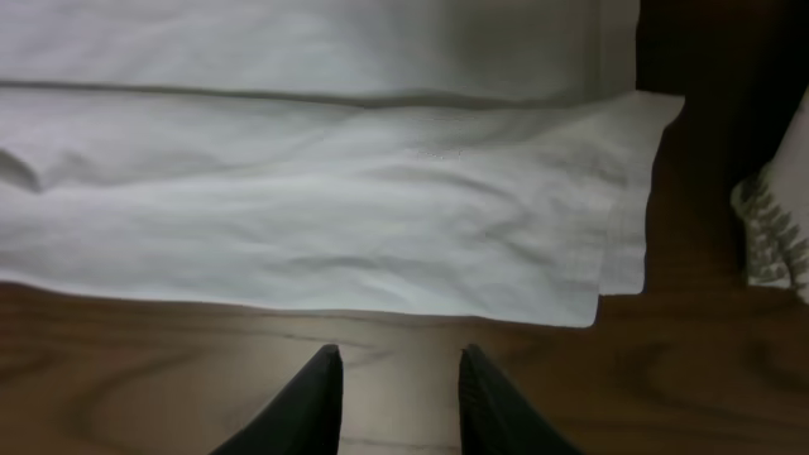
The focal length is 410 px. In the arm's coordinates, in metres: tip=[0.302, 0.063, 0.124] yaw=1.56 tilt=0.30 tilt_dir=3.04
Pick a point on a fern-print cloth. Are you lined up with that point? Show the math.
Fern-print cloth: at (771, 196)
Spot straight below the gripper: (395, 258)
Offset right in the picture ~ 0.179 m
Offset up in the picture ~ 0.037 m
Picture right, in the arm's axes = (cos(yaw), sin(yaw)) = (cos(1.56), sin(1.56)) = (0.011, 1.000)
Picture up, in the arm's axes = (-sin(yaw), cos(yaw)) = (-1.000, 0.011)
Move = offset right * picture right + offset up * picture up = 0.179 * (0.011, 1.000) + 0.037 * (-1.000, 0.011) = (-0.035, 0.179) m
Target = tip + move = (0.302, 0.063) + (-0.035, 0.179) = (0.267, 0.242) m
Length of the move = sqrt((-0.035)**2 + 0.179**2) = 0.182 m
Lined up (within 0.02 m)? 0.182 >= 0.02, so no
